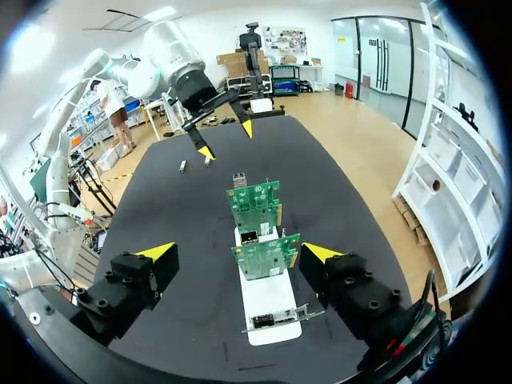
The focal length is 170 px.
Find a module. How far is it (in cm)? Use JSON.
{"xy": [254, 204], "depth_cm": 22.6}
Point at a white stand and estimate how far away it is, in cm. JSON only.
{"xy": [267, 295], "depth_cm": 22.7}
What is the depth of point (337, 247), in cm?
26.6
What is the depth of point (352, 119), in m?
2.292
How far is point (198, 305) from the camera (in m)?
0.225
